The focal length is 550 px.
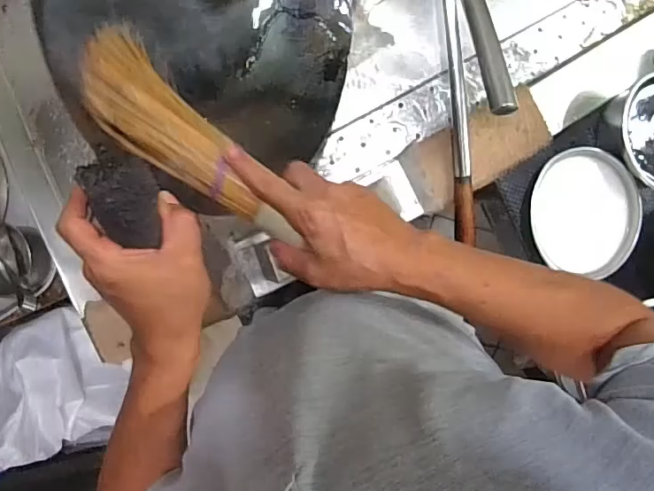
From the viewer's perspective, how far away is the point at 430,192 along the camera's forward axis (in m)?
0.713

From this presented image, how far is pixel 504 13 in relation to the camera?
2.381 ft

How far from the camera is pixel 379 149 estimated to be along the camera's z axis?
0.752 metres

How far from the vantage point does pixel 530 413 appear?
25.7 centimetres

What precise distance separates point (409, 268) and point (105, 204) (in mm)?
230

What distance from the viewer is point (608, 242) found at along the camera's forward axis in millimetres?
668

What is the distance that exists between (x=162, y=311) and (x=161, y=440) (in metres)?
0.115

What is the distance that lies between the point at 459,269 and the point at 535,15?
513 millimetres

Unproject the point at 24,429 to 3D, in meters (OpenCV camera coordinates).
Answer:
(-0.635, 0.426, 1.014)

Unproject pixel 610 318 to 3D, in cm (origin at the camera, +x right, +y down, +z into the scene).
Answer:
(23.7, 6.5, 40.5)

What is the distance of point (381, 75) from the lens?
0.738 meters

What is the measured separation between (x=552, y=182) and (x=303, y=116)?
32.9cm

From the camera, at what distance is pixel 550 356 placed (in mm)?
410

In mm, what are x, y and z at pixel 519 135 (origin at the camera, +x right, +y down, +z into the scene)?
(271, -142, 710)

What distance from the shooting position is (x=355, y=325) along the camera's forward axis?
42.0cm

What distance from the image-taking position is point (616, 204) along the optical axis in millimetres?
662
